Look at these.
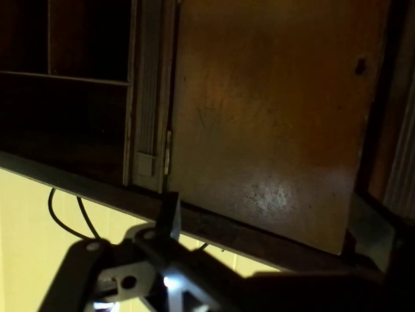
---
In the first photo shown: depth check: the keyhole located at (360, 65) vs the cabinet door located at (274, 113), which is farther The cabinet door.
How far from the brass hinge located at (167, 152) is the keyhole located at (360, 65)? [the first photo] ~15.7 cm.
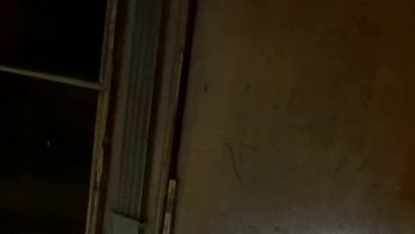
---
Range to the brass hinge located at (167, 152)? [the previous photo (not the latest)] ~26.9 cm.
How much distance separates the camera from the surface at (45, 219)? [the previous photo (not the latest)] ~84.9 cm.
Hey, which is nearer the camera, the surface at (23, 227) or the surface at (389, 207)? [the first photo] The surface at (389, 207).
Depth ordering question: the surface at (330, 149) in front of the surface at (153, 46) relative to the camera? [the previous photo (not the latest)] Yes.
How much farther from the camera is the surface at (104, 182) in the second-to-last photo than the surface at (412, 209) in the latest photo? 11.3 cm.
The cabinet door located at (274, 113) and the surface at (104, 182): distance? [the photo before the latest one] ~18.4 cm.
